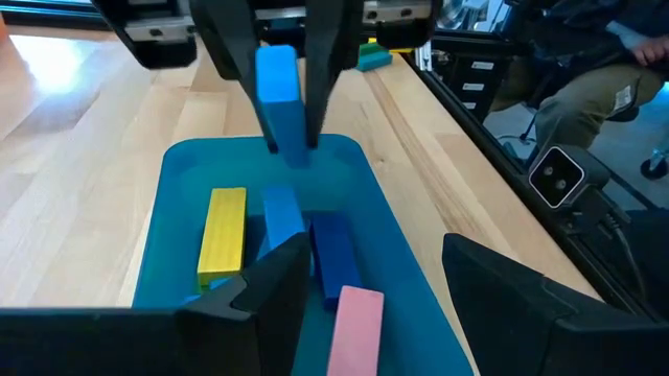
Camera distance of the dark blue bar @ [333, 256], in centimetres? 22.5
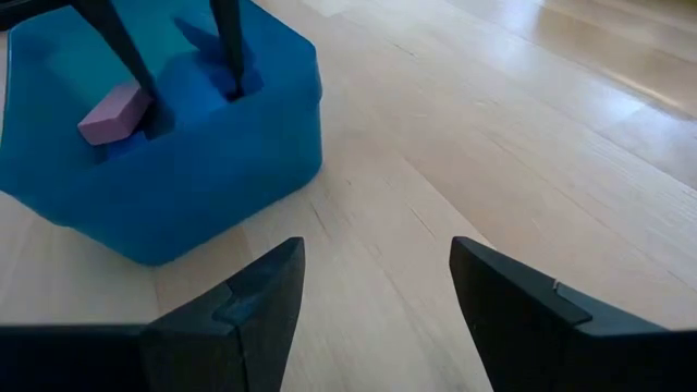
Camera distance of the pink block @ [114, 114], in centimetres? 20.3
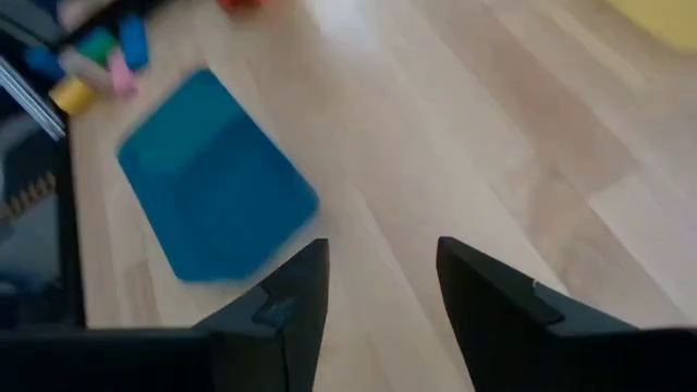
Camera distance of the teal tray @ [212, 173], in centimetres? 37.3
